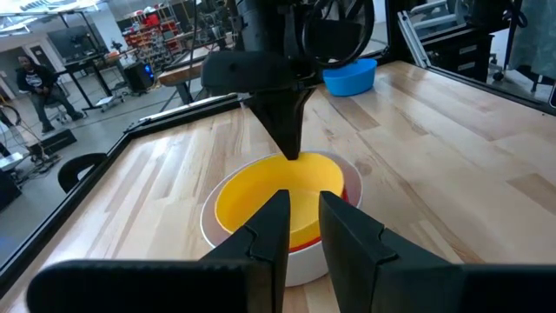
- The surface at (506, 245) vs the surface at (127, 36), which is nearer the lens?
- the surface at (506, 245)
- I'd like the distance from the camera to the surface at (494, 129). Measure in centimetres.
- 36.1 centimeters
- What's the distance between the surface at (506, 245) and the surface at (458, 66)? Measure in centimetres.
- 62.8 centimeters
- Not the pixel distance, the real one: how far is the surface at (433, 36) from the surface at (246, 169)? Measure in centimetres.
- 64.7 centimeters
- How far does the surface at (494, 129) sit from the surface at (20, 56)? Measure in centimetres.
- 454.8 centimeters
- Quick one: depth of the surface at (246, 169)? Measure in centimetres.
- 30.2 centimeters
